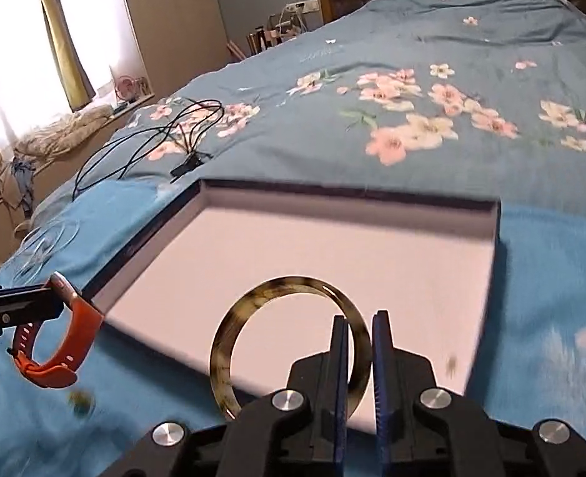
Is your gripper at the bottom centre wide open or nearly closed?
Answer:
It's nearly closed, with just a narrow gap between the fingers.
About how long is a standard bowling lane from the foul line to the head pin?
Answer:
It's 60 feet, or about 18.3 metres.
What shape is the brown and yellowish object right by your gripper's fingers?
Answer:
A round, open ring
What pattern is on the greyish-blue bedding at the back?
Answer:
It has a floral pattern of pink and cream flowers.
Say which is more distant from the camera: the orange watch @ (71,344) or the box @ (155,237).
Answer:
The box.
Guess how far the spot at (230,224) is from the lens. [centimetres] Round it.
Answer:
Approx. 37 cm.
